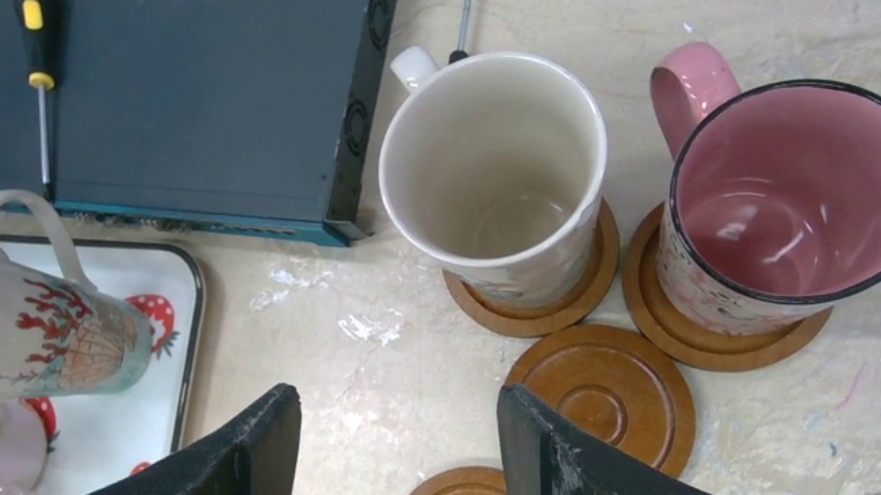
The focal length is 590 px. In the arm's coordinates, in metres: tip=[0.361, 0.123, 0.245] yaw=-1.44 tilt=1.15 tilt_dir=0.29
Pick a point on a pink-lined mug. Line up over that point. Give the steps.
Pink-lined mug: at (805, 176)
Spot straight below the gripper: (532, 438)
Error right in the picture ≈ 0.145 m
Error up in the picture ≈ 0.116 m
Picture right, in the arm's axes = (cos(yaw), sin(yaw)) = (cos(-1.44), sin(-1.44)) = (0.130, -0.991)
Picture up, in the arm's axes = (-sin(yaw), cos(yaw)) = (0.991, 0.130)
Move = error right × picture right + error up × picture up = 0.145 × (0.130, -0.991) + 0.116 × (0.991, 0.130) = (0.134, -0.129) m
New position = tip + move = (0.361, 0.123) + (0.134, -0.129) = (0.495, -0.006) m
Distance to move = √(0.134² + (-0.129)²) = 0.186 m
Already lined up (within 0.02 m)? 0.186 ≥ 0.02, so no
